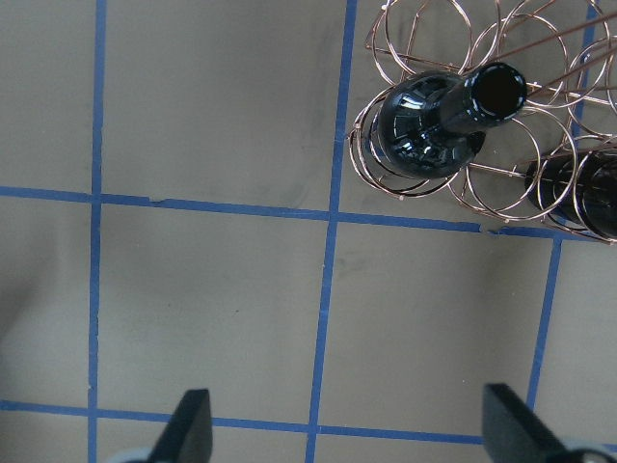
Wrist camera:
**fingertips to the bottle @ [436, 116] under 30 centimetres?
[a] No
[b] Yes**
b

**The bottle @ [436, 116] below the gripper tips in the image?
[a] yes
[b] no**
b

